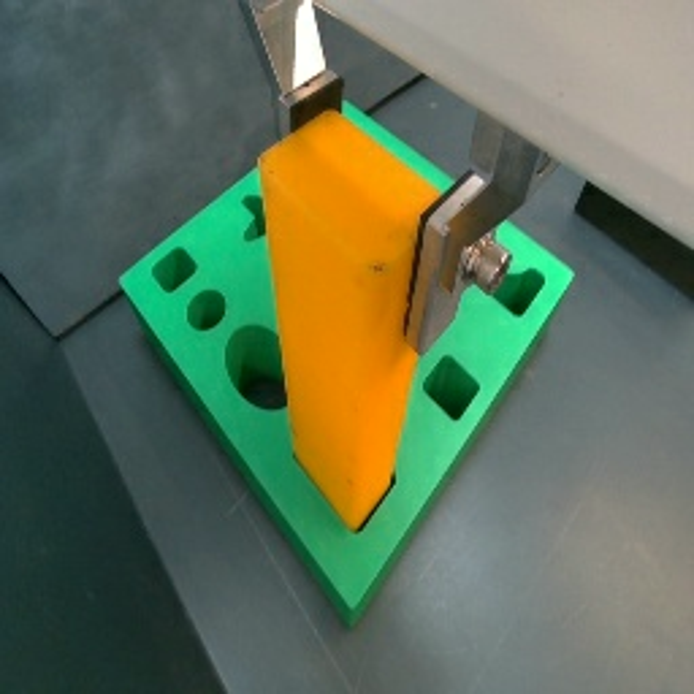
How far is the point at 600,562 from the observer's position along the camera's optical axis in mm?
261

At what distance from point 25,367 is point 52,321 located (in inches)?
2.73

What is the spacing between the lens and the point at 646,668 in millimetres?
237

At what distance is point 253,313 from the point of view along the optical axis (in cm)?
28.5

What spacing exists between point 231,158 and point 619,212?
346mm

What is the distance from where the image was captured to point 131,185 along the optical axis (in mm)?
351

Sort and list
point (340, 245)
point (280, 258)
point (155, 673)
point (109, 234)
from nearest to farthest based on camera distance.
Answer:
1. point (340, 245)
2. point (280, 258)
3. point (155, 673)
4. point (109, 234)

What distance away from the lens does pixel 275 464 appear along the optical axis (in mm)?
238

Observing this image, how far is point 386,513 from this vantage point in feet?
0.741

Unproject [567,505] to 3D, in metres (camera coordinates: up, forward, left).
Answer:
(-0.077, 0.277, -0.151)

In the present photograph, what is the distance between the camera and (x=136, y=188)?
0.353 meters

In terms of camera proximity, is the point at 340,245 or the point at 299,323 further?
the point at 299,323

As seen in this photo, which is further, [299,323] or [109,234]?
[109,234]

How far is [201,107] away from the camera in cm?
37.3

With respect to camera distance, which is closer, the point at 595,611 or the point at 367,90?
the point at 595,611

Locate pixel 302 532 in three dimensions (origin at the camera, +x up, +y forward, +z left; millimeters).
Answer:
(-72, 222, 19)

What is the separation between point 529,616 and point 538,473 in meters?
0.071

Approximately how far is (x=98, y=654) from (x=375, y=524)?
5.20 inches

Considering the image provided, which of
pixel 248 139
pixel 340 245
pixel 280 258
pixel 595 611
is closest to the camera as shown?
pixel 340 245

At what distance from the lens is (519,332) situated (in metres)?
0.276

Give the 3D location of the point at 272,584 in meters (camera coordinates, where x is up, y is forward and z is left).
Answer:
(-0.107, 0.258, 0.040)

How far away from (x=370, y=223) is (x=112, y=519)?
220 millimetres

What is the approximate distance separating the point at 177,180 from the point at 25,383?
0.575 ft
